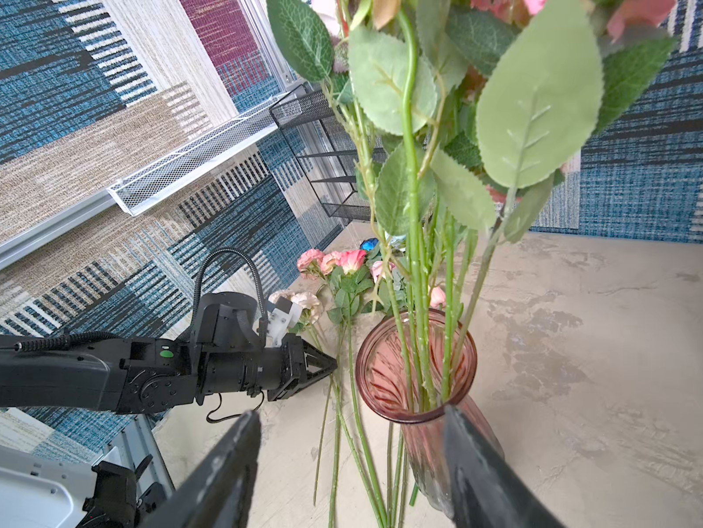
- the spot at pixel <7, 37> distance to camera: 473 mm
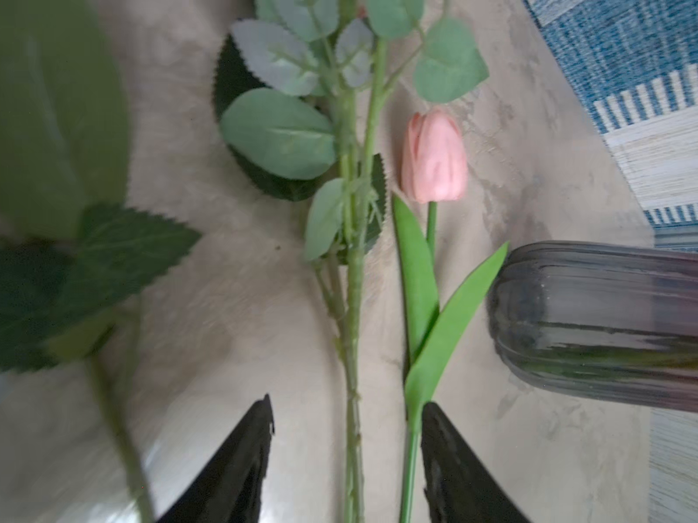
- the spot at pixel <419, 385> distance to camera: 159 mm
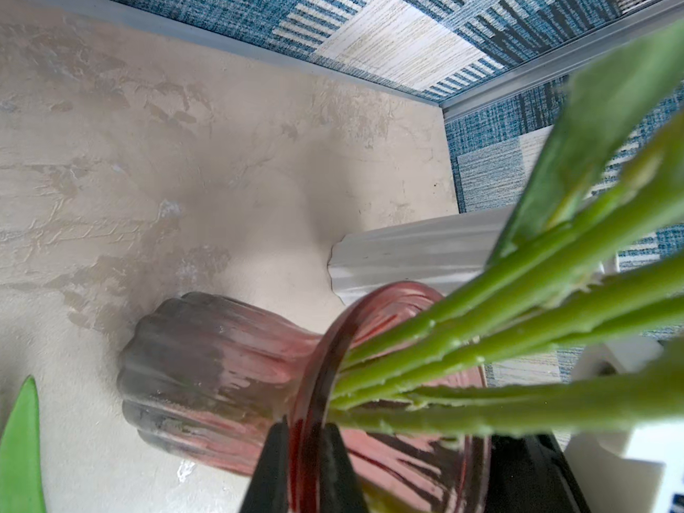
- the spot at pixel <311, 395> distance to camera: 93 mm
